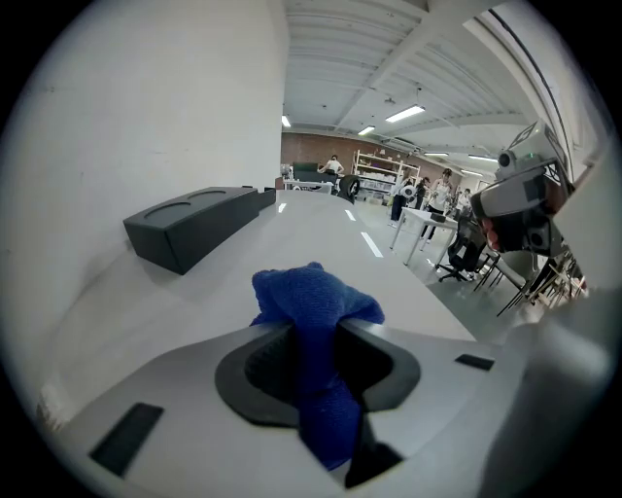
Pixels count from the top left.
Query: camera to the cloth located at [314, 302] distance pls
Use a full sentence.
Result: The cloth located at [314, 302] sits 0.093 m from the camera.
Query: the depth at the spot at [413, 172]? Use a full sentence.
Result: In camera coordinates, the spot at [413, 172] has a depth of 4.290 m.
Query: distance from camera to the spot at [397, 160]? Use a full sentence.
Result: Along the camera's viewing axis, the spot at [397, 160] is 4.267 m out.
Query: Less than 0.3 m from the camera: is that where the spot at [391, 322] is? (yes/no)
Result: Yes
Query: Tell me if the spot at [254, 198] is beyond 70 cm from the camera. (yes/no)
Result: No
